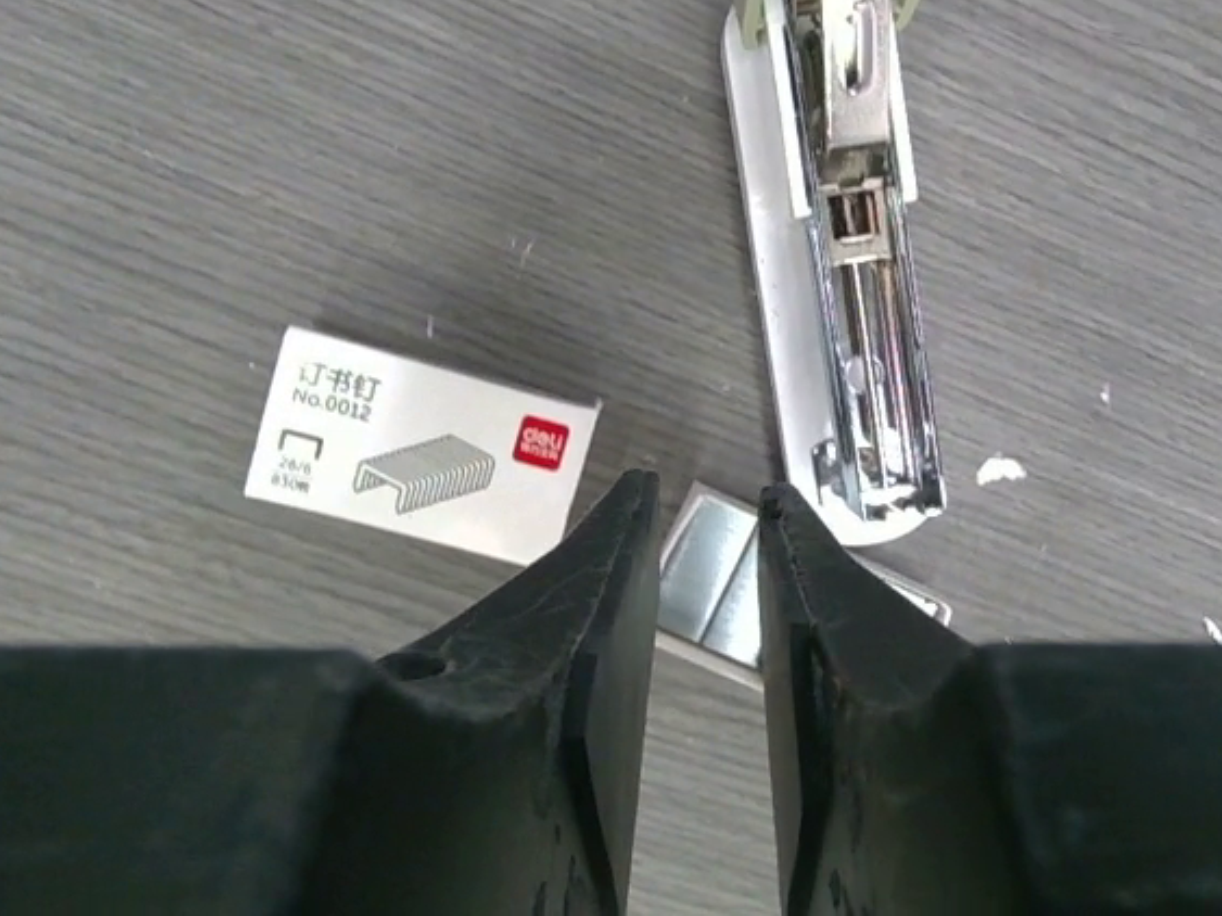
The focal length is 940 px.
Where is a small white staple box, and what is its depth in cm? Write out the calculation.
Position in the image: (417, 443)
Edges: (262, 408), (573, 491)
Apparent size = sqrt((573 - 262)^2 + (491 - 408)^2) = 322 px
Real size ≈ 5.4 cm
Depth = focal length * real size / apparent size = 940 * 5.4 / 322 = 15.8 cm
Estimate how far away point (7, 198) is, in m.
0.164
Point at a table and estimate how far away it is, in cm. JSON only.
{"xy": [124, 92], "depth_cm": 16.5}
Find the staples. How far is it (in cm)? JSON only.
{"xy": [710, 580], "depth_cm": 18.1}
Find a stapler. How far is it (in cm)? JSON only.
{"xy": [856, 309], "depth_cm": 16.1}
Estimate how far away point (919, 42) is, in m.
0.183
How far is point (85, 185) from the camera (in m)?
0.166
